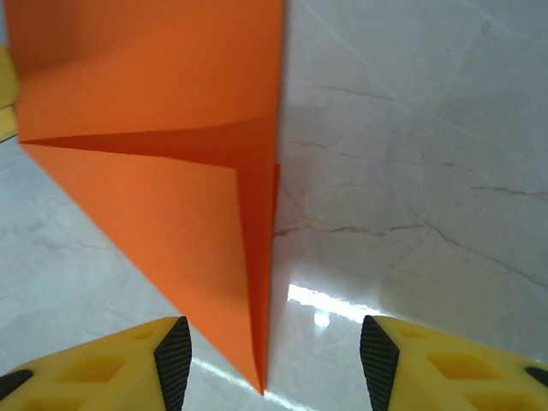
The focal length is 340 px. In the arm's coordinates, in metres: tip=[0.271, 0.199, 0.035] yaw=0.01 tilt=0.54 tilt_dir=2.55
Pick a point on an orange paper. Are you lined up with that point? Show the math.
Orange paper: pixel (147, 106)
Spot straight below the gripper: (308, 297)
Error right in the picture: about -0.060 m
Error up in the picture: about 0.067 m
Picture right, in the arm's axes = (cos(yaw), sin(yaw)) = (cos(0.01), sin(0.01)) = (1.000, 0.010)
Picture up, in the arm's axes = (-sin(yaw), cos(yaw)) = (-0.010, 1.000)
Move = error right * picture right + error up * picture up = -0.060 * (1.000, 0.010) + 0.067 * (-0.010, 1.000) = (-0.061, 0.066) m
New position = tip + move = (0.271, 0.199) + (-0.061, 0.066) = (0.210, 0.265) m
Distance to move = sqrt((-0.061)^2 + 0.066^2) = 0.090 m
Lined up (within 0.02 m)? 0.090 >= 0.02, so no
